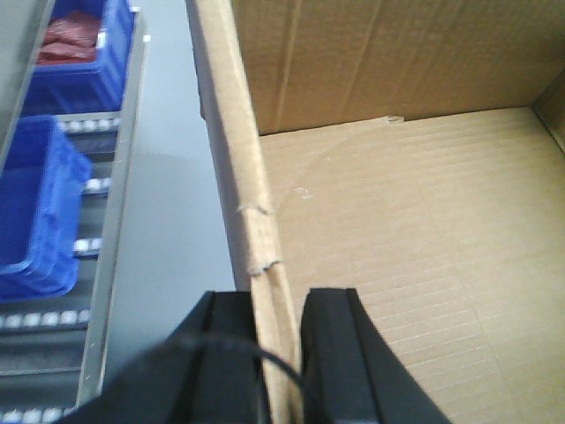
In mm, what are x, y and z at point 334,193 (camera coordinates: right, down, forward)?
(48, 1, 336)

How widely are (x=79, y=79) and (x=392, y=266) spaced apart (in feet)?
2.86

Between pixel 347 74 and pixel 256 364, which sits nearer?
pixel 256 364

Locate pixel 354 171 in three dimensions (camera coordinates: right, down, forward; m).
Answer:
(0.063, -0.016, 0.335)

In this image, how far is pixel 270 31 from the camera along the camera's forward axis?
0.27 meters

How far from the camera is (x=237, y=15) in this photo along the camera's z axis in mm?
252

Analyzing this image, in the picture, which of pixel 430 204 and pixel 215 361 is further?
pixel 430 204

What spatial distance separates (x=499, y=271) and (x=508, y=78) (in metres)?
0.17

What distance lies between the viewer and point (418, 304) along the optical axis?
0.28 metres

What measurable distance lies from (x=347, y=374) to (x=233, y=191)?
52 mm

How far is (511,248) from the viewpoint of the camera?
0.31 metres

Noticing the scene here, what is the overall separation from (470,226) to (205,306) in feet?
0.86

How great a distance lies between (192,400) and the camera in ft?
0.24

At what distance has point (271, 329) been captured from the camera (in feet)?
0.30

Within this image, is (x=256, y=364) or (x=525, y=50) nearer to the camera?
(x=256, y=364)

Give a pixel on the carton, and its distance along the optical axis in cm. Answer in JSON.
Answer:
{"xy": [397, 266], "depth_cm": 29.6}

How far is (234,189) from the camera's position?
110 millimetres

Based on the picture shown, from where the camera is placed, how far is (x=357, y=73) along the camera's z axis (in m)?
0.29
